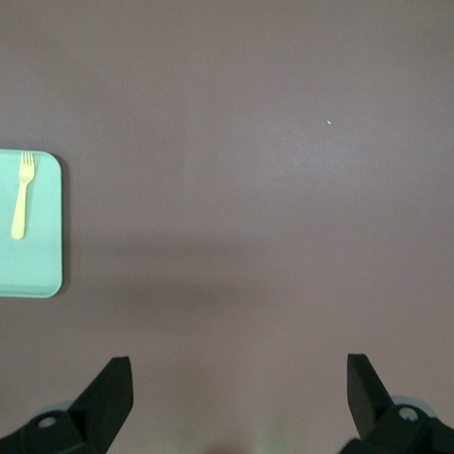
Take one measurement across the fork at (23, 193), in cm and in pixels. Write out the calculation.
Actual span ≈ 16.0 cm
Edges: (18, 239), (29, 152)
Span in pixels = √((29 − 18)² + (239 − 152)²) = 88 px
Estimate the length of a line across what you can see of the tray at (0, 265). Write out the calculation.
Actual span ≈ 26.5 cm
Edges: (10, 150), (10, 295)
Span in pixels = 295 − 150 = 145 px
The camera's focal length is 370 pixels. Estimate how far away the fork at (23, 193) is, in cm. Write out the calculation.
Depth = focal length × actual span ÷ span in pixels = 370 × 16.0 ÷ 88 = 67.3 cm
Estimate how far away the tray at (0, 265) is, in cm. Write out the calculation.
Depth = focal length × actual span ÷ span in pixels = 370 × 26.5 ÷ 145 = 67.6 cm
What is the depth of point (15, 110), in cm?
64.1
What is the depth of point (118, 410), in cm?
13.5
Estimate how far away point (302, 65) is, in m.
0.641
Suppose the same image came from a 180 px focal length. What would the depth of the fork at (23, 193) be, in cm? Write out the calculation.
Depth = focal length × actual span ÷ span in pixels = 180 × 16.0 ÷ 88 = 32.7 cm
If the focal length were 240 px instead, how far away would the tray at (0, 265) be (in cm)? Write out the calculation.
Depth = focal length × actual span ÷ span in pixels = 240 × 26.5 ÷ 145 = 43.9 cm
